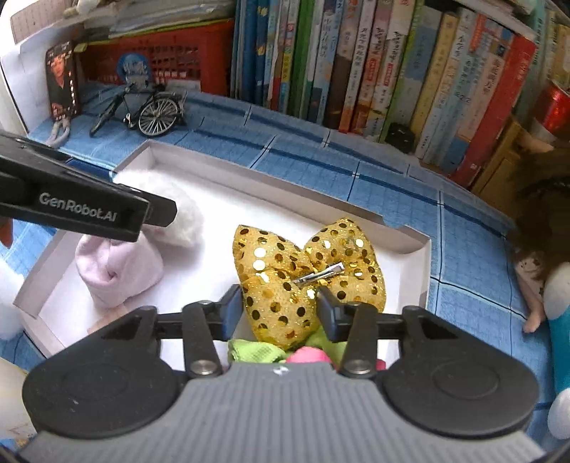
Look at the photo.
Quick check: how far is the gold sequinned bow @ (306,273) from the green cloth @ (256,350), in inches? Roughly 2.2 in.
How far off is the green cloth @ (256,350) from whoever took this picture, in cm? Around 11.3 cm.
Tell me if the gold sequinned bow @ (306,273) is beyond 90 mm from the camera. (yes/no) Yes.
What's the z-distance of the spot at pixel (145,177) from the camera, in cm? 17.7 cm or so.
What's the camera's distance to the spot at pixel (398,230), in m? Close to 0.215 m.
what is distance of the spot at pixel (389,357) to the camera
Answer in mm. It's 162 mm away.
